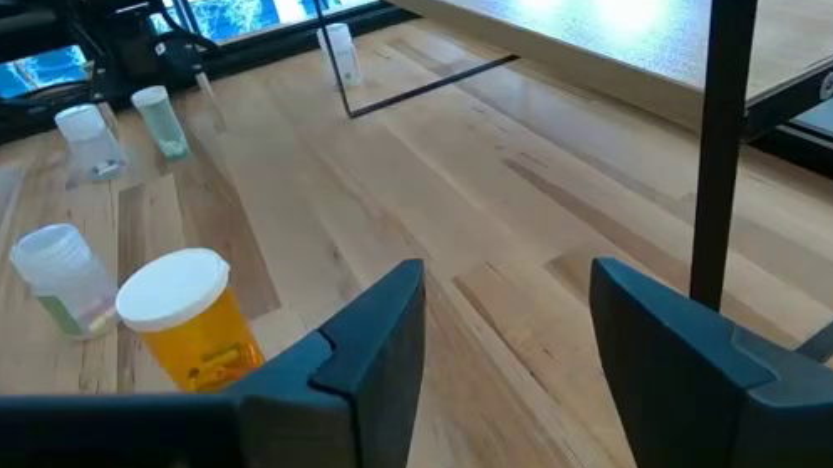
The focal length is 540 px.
1. Compute the lateral displacement of the orange bottle at (186, 316) from the center of the fingertips. I need it in mm.
125 left
2. If the end effector travels 200 millimetres straight along where it's pointed, does it stop short of the orange bottle at (186, 316)?
Nope.
